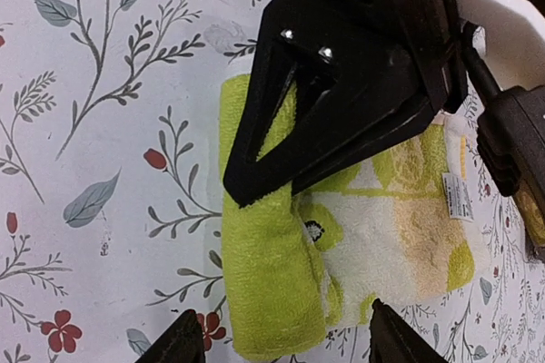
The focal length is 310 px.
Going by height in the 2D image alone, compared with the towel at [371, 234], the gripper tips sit lower.
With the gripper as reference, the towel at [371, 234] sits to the right.
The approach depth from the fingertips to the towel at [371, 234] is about 5.3 cm.
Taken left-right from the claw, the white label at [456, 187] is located 11.0 cm right.
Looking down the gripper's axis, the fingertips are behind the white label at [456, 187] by 9.1 cm.
